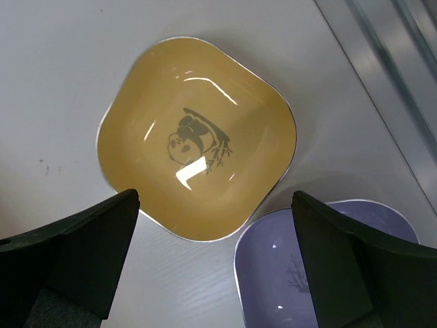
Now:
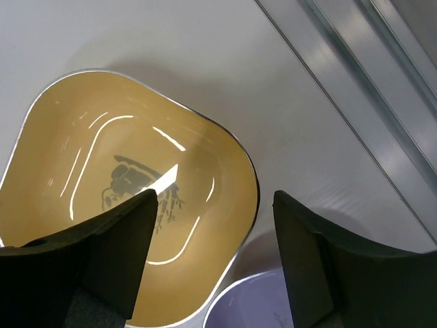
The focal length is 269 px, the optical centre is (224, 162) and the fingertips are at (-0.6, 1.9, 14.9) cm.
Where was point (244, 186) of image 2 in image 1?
[284, 145]
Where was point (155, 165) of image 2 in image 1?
[215, 119]
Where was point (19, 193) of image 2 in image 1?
[114, 123]
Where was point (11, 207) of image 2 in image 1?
[108, 133]
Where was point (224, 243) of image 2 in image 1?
[260, 186]
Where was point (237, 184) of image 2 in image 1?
[278, 142]
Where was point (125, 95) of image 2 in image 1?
[206, 60]
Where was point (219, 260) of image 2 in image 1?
[255, 197]
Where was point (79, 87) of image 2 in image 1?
[174, 48]
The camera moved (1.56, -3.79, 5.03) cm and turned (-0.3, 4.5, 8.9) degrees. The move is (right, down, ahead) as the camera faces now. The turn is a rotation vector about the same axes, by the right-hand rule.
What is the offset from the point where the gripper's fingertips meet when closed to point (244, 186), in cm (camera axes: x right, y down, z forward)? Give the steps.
Match in image 1: (284, 145)
Lens distortion: small
With the camera's turn undone = (284, 145) rotated by (0.3, -4.5, -8.9) degrees = (259, 137)
Shift in y = 137 − 186 = -49 px
Pixels from centre = 137 − 162 = -25 px
Depth = (focal length × move down − pixels from centre × move ahead) / shift = (269 × (-3.79) − (-25) × 5.03) / (-49) = (-1019.51 − (-125.75)) / (-49) = -893.76 / (-49) = 18.2 cm
Right of the camera = (x − centre x) × depth / focal length = (244 − 224) × 18.2 / 269 = 1.4 cm
Down from the camera = (y − centre y) × depth / focal length = (186 − 162) × 18.2 / 269 = 1.6 cm
Offset = (right, down, depth) − fingertips = (1.4, 1.6, 18.2) − (-0.6, 1.9, 14.9) = (2.0, -0.3, 3.3) cm
Between the fingers? no
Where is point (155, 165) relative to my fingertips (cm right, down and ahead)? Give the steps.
Match in image 1: (215, 119)
Lens distortion: small
With the camera's turn undone = (215, 119) rotated by (0.3, -4.5, -8.9) degrees = (187, 121)
Shift in y = 121 − 165 = -44 px
Pixels from centre = 121 − 162 = -41 px
Depth = (focal length × move down − pixels from centre × move ahead) / shift = (269 × (-3.79) − (-41) × 5.03) / (-44) = (-1019.51 − (-206.23)) / (-44) = -813.28 / (-44) = 18.5 cm
Right of the camera = (x − centre x) × depth / focal length = (155 − 224) × 18.5 / 269 = -4.7 cm
Down from the camera = (y − centre y) × depth / focal length = (165 − 162) × 18.5 / 269 = 0.2 cm
Offset = (right, down, depth) − fingertips = (-4.7, 0.2, 18.5) − (-0.6, 1.9, 14.9) = (-4.1, -1.7, 3.6) cm
Between the fingers? no
